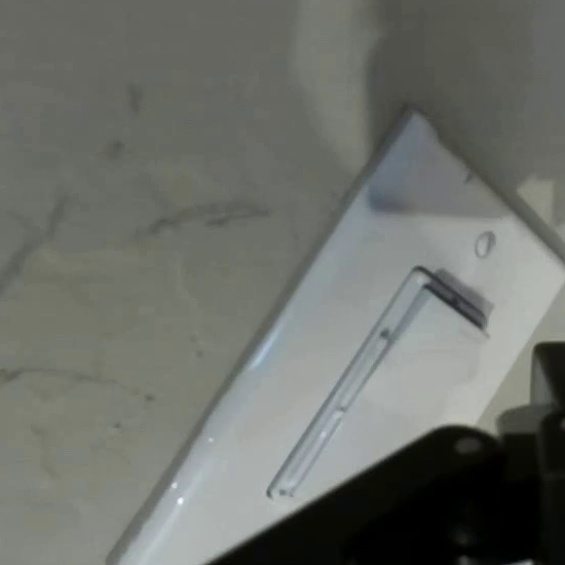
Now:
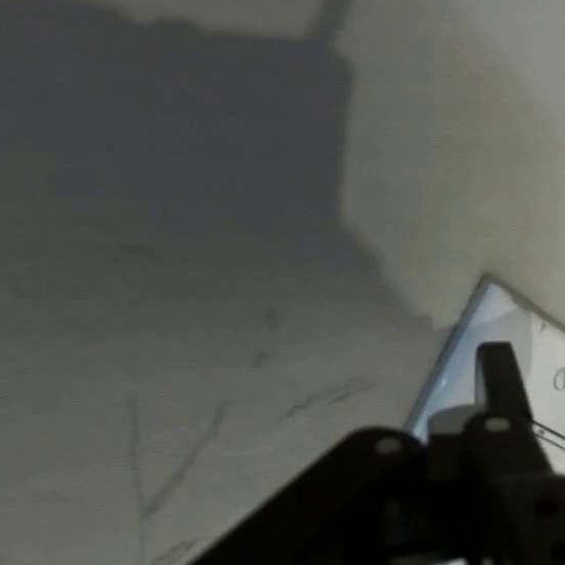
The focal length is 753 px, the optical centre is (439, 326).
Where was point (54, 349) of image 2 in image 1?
out of view
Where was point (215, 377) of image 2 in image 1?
[53, 163]
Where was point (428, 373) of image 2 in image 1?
[332, 213]
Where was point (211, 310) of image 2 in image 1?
[50, 72]
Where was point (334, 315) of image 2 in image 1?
[218, 115]
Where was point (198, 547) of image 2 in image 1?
[24, 378]
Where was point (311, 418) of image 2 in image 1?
[181, 240]
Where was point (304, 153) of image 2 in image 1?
out of view
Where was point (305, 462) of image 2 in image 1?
[170, 294]
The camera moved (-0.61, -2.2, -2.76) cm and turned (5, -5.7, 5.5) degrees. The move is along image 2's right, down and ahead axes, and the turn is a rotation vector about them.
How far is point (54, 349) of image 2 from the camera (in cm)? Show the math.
In image 1: out of view, so can't triangulate
Depth ≈ 14.7 cm
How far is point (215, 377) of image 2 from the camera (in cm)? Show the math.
In image 1: (53, 163)
Lens distortion: small
With the camera's turn undone = (53, 163) rotated by (-5, 5.7, -5.5) degrees = (138, 268)
Parallax in y = 268 - 377 = -109 px
Pixels from centre = 268 - 326 = -58 px
Depth = (focal length · move down - pixels from centre · move ahead) / parallax = (753 · (-2.2) - (-58) · (-2.76)) / (-109) = (-1656.6 - 160.08) / (-109) = -1816.68 / (-109) = 16.7 cm
